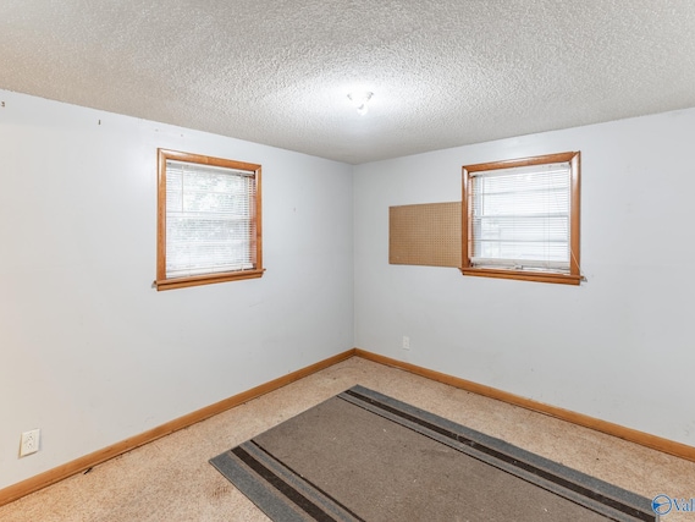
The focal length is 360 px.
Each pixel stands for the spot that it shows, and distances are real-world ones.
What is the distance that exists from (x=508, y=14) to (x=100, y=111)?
2.34 metres

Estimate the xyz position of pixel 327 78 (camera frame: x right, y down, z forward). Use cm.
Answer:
(-10, -93, 183)

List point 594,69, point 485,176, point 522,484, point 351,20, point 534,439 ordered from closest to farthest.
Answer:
1. point 351,20
2. point 594,69
3. point 522,484
4. point 534,439
5. point 485,176

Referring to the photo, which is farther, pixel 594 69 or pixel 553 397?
pixel 553 397

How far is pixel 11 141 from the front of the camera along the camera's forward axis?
1903 millimetres

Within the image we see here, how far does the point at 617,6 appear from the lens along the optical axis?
1.27 metres

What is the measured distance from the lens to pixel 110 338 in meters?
2.30

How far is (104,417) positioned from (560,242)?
349cm

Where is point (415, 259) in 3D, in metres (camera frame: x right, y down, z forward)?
(0.69, -0.01, 3.65)

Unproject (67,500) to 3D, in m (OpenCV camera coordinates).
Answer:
(-1.54, 1.32, 1.92)

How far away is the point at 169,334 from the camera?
2.60 m

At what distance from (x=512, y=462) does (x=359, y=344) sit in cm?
216

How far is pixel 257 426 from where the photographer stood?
2703 mm

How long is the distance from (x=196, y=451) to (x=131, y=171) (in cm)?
194

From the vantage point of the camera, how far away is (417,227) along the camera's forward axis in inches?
143

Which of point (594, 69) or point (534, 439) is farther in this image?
point (534, 439)

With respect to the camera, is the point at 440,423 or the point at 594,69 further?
the point at 440,423

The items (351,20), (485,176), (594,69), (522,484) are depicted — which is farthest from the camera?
(485,176)

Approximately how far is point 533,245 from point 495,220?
14.7 inches

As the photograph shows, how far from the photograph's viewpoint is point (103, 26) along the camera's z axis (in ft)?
4.34

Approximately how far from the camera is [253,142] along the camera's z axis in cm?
308

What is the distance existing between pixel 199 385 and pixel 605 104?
341 cm

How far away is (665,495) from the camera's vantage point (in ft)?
6.66
